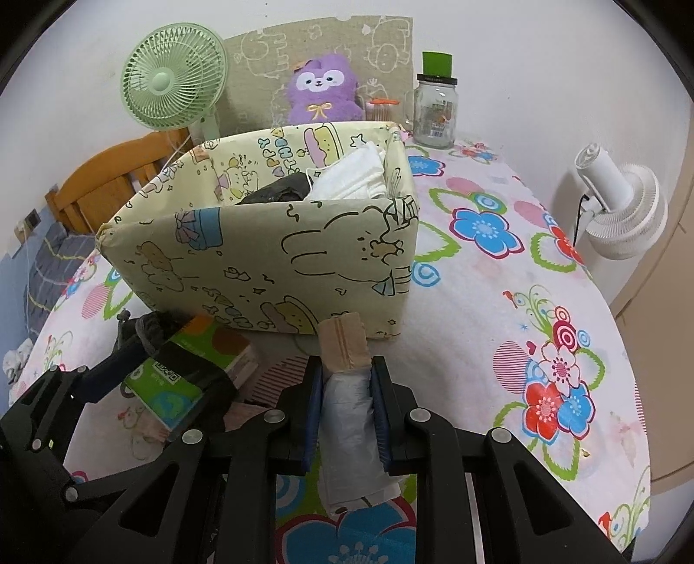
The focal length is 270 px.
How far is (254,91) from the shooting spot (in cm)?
44.8

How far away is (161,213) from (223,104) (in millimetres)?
512

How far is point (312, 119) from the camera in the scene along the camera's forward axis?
0.390 metres

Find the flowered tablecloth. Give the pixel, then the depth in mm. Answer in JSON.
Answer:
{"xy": [499, 330], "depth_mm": 164}

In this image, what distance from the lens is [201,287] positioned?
140 millimetres

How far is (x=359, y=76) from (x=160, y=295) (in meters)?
0.559

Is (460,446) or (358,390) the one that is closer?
(460,446)

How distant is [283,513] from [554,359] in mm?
197

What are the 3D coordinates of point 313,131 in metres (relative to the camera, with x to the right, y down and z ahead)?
(-0.027, -0.142, 0.196)

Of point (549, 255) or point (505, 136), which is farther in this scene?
point (505, 136)

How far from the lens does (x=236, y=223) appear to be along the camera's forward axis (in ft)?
0.333

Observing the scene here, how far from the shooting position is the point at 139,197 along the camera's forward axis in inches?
5.80

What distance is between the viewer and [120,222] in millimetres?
131

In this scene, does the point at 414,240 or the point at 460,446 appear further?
the point at 414,240

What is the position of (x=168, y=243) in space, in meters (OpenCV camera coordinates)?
(-0.088, -0.027, 0.110)

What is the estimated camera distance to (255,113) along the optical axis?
1.615 feet

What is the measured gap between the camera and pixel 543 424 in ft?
0.382

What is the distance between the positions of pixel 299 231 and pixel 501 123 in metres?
0.634
